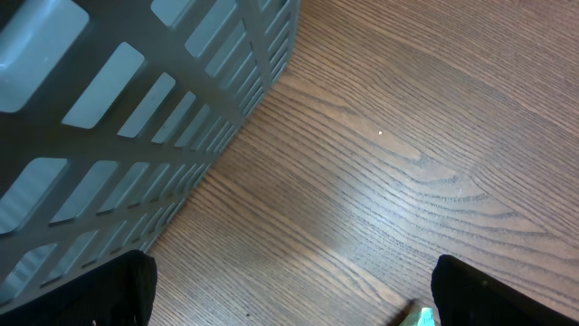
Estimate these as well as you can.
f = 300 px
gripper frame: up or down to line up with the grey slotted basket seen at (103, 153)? up
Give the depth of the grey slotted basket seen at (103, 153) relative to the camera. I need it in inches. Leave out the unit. 4.4
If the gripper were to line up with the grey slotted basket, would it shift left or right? left
